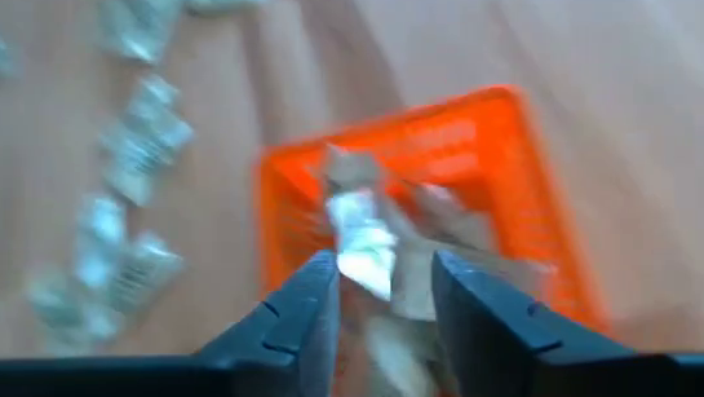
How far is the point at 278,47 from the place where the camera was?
0.906 ft

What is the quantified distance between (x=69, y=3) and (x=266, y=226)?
1.065 feet

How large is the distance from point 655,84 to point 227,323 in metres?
0.250

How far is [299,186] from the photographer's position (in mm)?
199

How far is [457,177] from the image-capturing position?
211 mm

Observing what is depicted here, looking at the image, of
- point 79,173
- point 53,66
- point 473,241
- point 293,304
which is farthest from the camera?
point 53,66

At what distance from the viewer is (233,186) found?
252 millimetres

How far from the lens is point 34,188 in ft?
0.970

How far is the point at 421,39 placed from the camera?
24.9 centimetres

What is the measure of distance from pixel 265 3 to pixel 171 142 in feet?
0.384

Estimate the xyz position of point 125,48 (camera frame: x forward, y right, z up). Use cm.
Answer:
(31.1, -16.9, 11.2)

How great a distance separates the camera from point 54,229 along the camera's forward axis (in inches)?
10.97

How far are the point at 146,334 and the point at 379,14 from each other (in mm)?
235

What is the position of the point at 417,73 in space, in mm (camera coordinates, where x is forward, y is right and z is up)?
(243, 38, 72)

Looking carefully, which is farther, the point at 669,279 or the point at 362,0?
the point at 362,0

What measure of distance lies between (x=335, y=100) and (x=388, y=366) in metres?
0.155

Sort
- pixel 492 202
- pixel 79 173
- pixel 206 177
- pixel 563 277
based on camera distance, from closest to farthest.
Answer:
pixel 563 277
pixel 492 202
pixel 206 177
pixel 79 173

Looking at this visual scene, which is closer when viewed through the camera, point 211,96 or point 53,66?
point 211,96

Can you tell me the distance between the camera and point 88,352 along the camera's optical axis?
0.793 ft

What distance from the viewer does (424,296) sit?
0.547 feet

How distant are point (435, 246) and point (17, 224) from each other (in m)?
0.292

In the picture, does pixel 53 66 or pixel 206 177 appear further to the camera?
pixel 53 66

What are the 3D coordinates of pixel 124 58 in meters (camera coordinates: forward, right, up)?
(0.312, -0.170, 0.105)
